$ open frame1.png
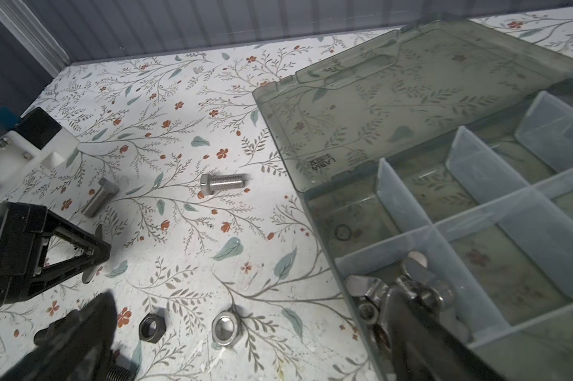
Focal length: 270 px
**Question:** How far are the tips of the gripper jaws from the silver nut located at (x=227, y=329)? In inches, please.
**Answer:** Looks like 6.7 inches.

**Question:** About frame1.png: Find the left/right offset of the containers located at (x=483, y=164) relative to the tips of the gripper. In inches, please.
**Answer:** About 7.5 inches to the right.

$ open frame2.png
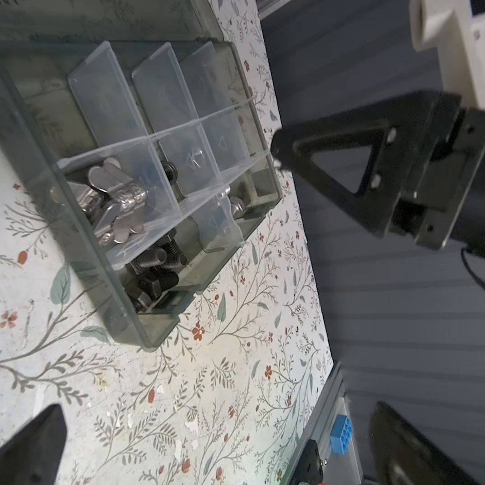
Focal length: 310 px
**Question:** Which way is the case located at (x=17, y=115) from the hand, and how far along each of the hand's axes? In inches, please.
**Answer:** Should be 4.3 inches to the left, 2.9 inches up and 4.8 inches forward.

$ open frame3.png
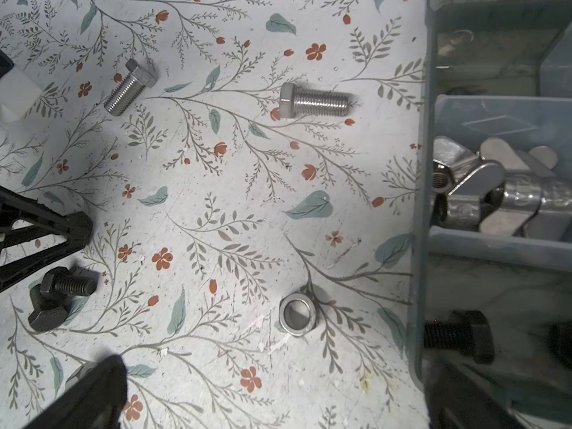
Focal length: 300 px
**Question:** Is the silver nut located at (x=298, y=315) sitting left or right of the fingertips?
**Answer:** Right.

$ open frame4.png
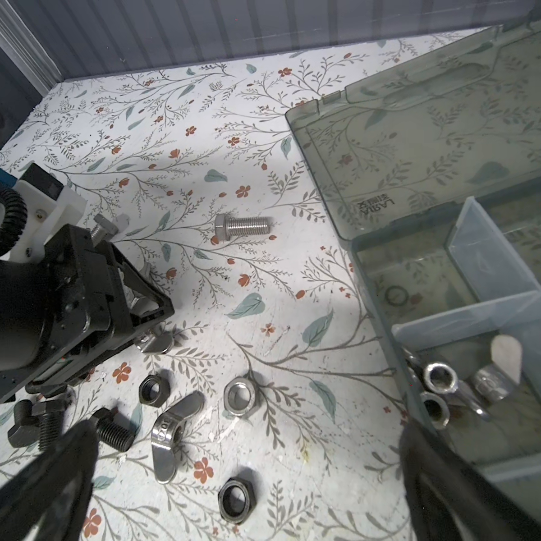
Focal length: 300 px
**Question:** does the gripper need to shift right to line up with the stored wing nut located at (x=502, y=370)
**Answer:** Yes.

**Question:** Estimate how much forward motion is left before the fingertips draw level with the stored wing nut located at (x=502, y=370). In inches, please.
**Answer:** That'd be 2.5 inches.

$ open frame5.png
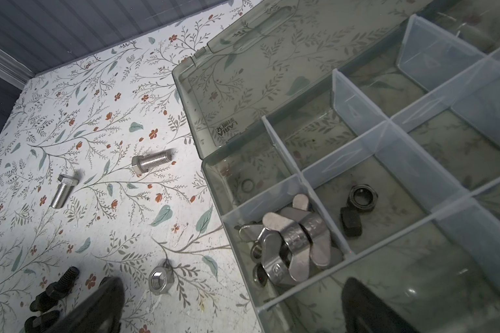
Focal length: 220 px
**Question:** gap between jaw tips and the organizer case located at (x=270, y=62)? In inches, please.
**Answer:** The gap is 11.0 inches.

